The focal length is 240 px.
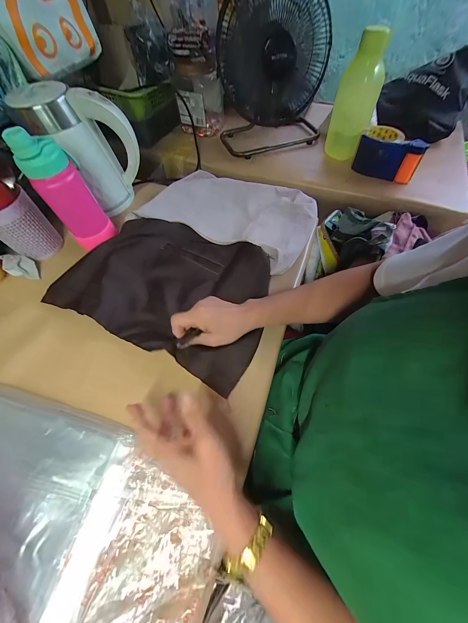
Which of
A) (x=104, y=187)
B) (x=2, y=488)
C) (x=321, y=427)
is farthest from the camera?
(x=104, y=187)

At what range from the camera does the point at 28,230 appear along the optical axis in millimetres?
462

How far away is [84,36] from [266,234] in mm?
601

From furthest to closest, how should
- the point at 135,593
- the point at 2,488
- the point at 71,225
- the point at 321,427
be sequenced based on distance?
the point at 71,225, the point at 2,488, the point at 135,593, the point at 321,427

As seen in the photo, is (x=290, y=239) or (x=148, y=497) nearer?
(x=148, y=497)

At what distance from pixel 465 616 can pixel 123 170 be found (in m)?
0.73

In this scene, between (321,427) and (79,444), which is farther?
(79,444)

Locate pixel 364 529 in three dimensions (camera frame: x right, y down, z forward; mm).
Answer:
(87, 143, 160)

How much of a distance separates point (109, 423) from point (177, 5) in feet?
3.13

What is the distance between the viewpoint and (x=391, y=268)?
29.6 cm

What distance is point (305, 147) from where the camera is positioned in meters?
0.71

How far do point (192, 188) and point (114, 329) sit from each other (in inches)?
15.08

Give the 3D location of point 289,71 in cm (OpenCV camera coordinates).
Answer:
(15.2, -64.7, 62.2)

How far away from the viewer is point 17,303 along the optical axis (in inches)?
18.21

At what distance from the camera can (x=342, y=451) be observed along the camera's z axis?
19.6 centimetres

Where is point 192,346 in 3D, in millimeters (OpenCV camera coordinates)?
(-61, 52, 371)

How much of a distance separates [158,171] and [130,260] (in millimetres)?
439

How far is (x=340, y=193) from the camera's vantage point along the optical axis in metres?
0.62

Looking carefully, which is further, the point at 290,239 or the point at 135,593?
the point at 290,239

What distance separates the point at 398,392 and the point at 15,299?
0.61 meters

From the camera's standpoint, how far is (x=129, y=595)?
10.00 inches

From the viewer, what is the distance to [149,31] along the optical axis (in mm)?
650

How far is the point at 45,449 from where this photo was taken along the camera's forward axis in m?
0.32
